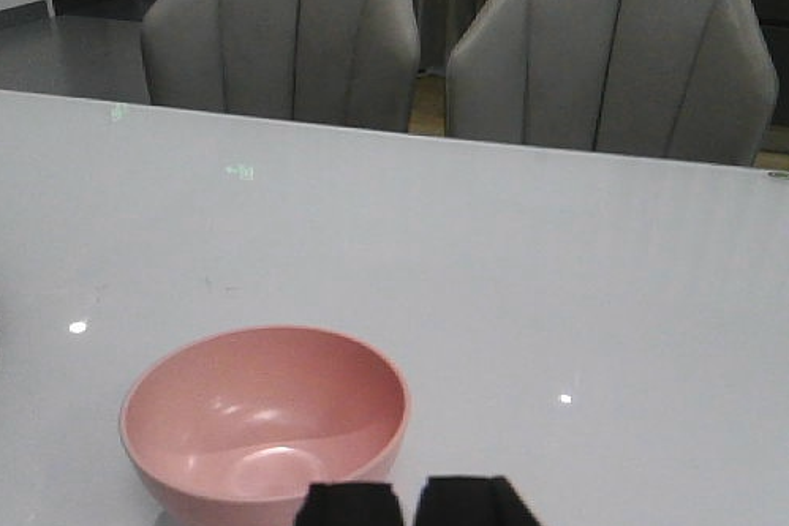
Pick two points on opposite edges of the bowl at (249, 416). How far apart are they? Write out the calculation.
Real span ≈ 13.3 cm
Opposite edges: (151, 493), (379, 353)
Span in pixels = √((379 - 151)² + (493 - 353)²) = 268 px
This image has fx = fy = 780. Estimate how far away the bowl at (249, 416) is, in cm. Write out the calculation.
Distance from the camera = focal length · real span / span in pixels = 780 · 13.3 / 268 = 38.7 cm
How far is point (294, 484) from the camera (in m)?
0.391
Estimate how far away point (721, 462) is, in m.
0.429
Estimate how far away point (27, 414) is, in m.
0.445
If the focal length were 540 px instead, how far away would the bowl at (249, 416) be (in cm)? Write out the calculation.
Distance from the camera = focal length · real span / span in pixels = 540 · 13.3 / 268 = 26.8 cm
